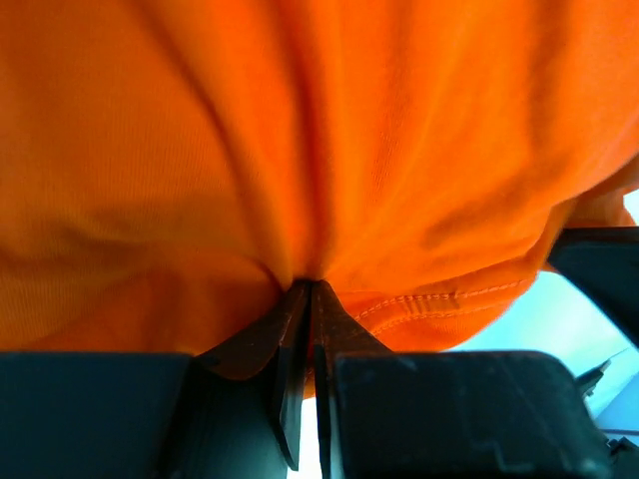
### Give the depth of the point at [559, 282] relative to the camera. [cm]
28.3 centimeters.

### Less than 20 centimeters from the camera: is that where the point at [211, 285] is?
Yes.

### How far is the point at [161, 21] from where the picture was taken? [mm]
79 millimeters.

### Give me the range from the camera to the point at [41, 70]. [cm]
7.6 centimeters.

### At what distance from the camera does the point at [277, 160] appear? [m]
0.108 meters.

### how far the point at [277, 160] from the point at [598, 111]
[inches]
4.7 inches.

